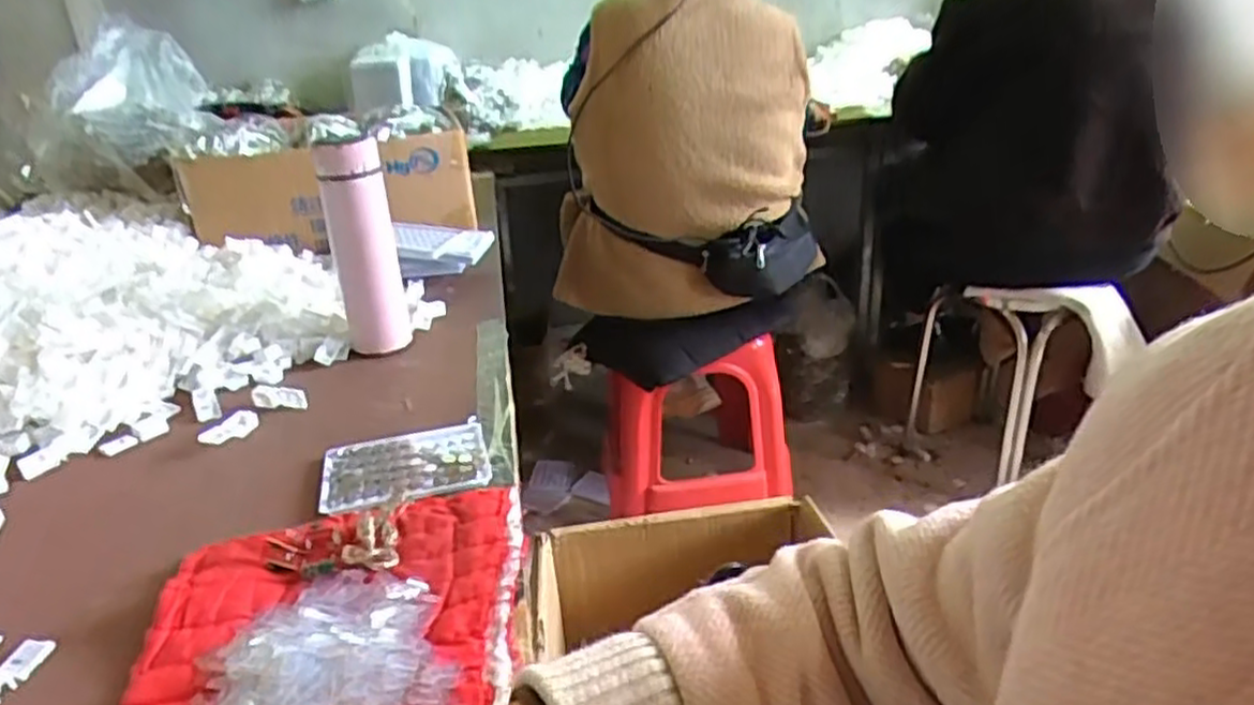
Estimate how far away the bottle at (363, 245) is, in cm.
84.7
